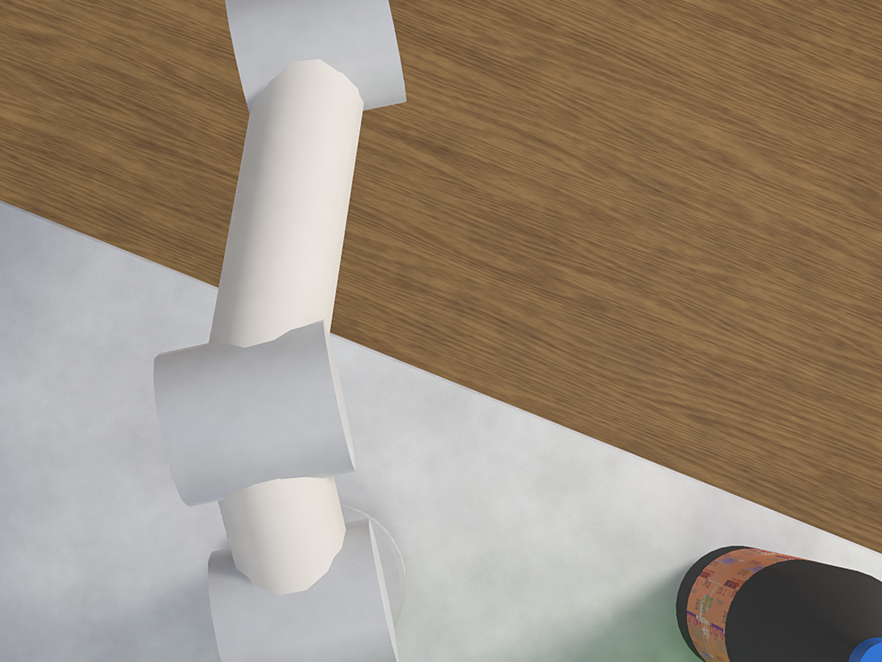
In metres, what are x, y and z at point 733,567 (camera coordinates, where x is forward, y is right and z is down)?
(0.860, 0.183, 0.148)

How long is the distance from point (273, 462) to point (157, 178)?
1.270 metres

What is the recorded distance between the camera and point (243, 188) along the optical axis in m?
0.759

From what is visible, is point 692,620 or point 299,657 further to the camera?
point 692,620

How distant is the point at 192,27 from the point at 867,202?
0.976 meters

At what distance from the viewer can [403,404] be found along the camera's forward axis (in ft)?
3.182

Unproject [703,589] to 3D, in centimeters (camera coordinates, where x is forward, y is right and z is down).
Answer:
(88.6, 17.0, 16.7)

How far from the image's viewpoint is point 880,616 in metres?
0.694

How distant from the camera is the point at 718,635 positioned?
821mm

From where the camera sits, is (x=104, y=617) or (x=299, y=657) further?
(x=104, y=617)

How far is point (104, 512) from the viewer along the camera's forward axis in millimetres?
959

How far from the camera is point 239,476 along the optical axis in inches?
27.91

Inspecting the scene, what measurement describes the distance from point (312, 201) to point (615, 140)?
4.030 ft

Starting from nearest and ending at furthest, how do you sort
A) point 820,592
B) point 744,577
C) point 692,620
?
point 820,592
point 744,577
point 692,620

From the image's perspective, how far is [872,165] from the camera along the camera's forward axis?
1922 millimetres

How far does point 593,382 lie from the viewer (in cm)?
188.5

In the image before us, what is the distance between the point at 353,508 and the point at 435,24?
3.732 ft

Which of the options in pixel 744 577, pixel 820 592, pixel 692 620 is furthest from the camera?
pixel 692 620

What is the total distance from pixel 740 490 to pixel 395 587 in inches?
41.25

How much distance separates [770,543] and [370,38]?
456 millimetres

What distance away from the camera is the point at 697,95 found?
6.328 feet

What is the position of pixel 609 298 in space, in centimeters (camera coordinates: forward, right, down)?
(189.7, 23.3, -4.5)
